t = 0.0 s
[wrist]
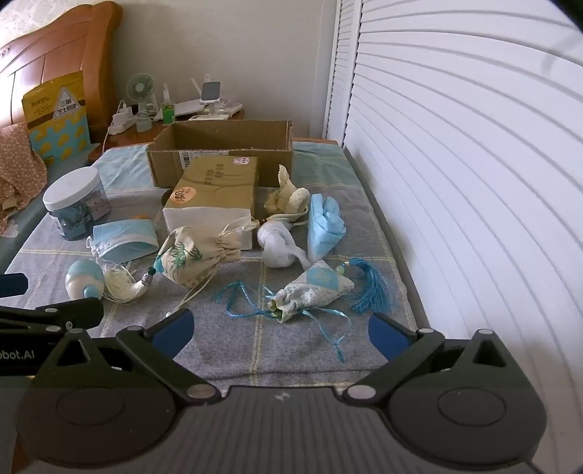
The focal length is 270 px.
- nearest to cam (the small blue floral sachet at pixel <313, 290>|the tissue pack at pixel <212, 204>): small blue floral sachet
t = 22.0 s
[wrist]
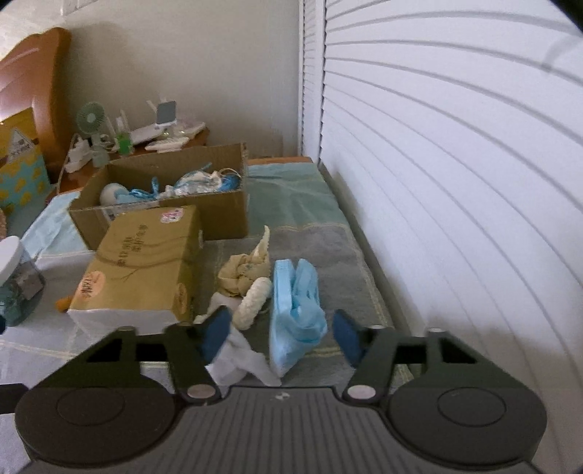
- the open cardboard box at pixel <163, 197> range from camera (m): 0.286
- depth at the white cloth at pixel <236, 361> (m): 0.169
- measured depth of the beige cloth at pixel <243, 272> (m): 0.229
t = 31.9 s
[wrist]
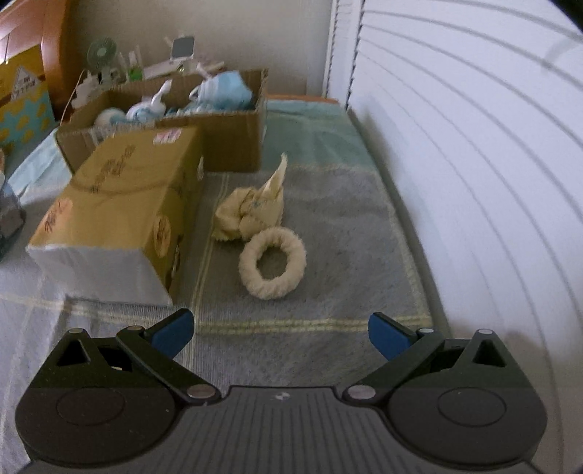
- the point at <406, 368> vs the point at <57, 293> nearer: point at <406, 368>
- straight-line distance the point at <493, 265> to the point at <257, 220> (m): 0.154
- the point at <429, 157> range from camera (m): 0.195
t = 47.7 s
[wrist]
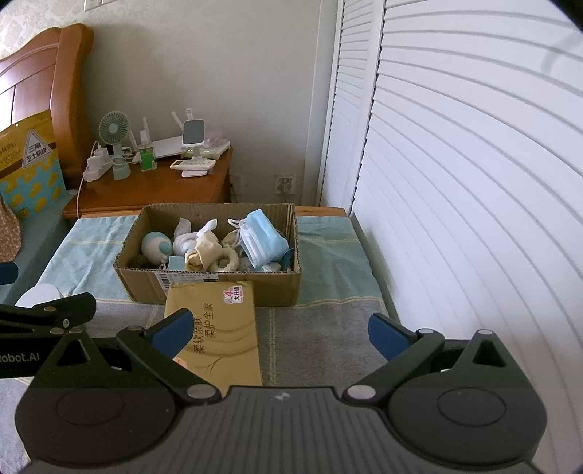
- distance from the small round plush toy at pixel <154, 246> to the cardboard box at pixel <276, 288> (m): 0.177
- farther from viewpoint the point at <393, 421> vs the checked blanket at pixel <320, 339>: checked blanket at pixel <320, 339>
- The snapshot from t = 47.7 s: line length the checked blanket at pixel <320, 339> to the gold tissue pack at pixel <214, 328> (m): 0.124
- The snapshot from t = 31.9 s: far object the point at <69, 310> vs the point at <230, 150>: point at <230, 150>
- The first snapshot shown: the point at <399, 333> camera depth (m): 0.099
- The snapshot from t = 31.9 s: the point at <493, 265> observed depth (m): 0.124
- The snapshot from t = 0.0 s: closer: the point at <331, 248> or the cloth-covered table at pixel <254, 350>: cloth-covered table at pixel <254, 350>
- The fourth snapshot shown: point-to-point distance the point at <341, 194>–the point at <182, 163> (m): 0.470
